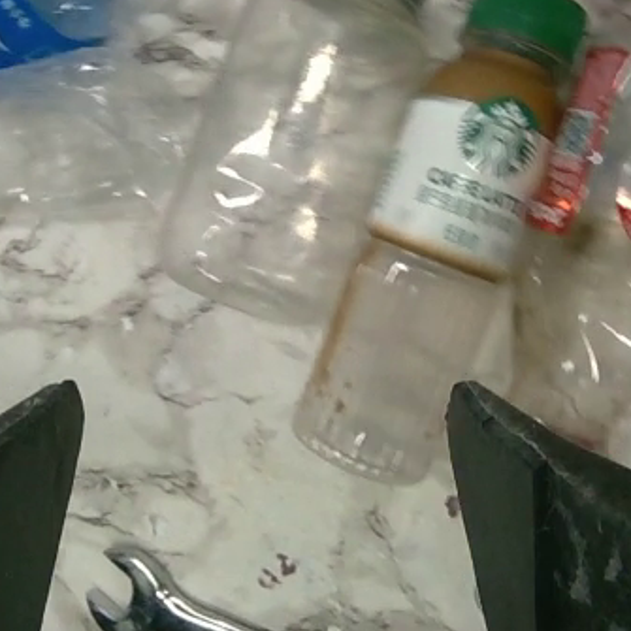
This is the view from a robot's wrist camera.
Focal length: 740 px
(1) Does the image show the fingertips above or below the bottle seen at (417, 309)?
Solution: Below
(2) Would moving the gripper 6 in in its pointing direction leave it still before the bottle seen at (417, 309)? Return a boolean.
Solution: False
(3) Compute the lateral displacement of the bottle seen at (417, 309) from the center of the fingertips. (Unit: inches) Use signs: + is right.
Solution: 1.9
